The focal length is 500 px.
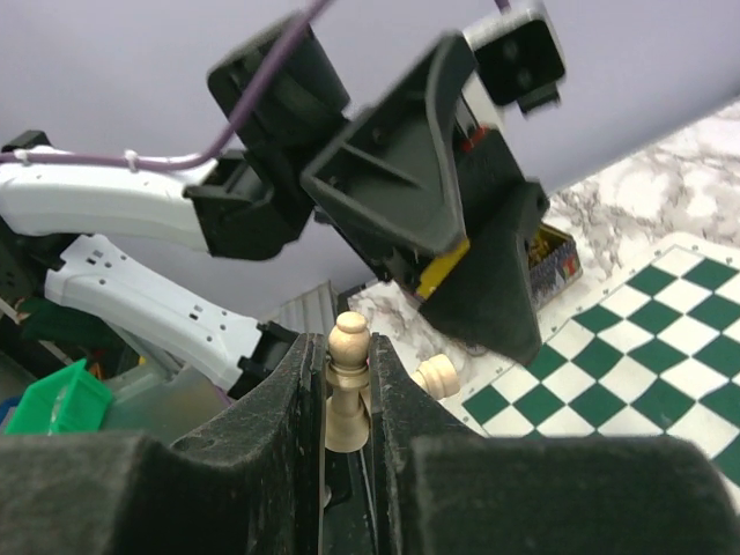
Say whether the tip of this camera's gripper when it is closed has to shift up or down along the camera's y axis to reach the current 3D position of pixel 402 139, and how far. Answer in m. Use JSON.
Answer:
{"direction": "up", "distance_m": 0.080}

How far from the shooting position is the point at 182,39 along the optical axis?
0.60 metres

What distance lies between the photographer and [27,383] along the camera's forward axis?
256.2cm

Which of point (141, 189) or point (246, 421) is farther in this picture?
point (141, 189)

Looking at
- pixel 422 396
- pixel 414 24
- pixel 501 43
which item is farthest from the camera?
pixel 414 24

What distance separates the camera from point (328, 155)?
21.8 centimetres

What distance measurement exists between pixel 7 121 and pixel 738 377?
2.716 feet

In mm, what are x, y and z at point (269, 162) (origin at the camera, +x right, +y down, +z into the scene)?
(-62, -72, 312)

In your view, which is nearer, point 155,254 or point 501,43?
point 501,43

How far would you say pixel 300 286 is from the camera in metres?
0.82

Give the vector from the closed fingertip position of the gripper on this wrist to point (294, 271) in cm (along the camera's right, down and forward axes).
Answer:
(-11.5, -3.0, 65.3)

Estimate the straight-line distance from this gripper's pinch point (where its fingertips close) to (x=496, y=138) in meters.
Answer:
0.17

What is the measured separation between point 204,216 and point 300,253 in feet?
1.44

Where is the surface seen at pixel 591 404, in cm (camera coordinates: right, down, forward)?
(20.2, 11.6, 45.7)

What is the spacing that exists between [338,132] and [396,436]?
0.24 meters

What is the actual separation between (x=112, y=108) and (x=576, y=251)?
588 mm

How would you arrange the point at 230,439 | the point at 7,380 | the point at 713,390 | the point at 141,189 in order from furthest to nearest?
the point at 7,380, the point at 713,390, the point at 141,189, the point at 230,439

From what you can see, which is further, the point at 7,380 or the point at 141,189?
the point at 7,380

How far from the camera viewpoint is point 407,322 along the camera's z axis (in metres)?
0.66

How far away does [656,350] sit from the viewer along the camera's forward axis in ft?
1.53

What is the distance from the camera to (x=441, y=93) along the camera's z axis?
0.21 metres

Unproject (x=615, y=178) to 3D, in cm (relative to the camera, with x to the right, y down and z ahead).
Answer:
(33.7, -13.6, 68.8)

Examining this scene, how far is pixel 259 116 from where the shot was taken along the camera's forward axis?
28.8 centimetres

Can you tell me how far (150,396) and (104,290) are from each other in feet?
1.39

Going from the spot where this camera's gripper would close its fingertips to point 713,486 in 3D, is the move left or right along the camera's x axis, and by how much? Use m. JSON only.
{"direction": "right", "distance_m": 0.028}

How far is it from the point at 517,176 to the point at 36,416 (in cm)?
85.2

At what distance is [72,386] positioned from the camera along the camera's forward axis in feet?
2.57
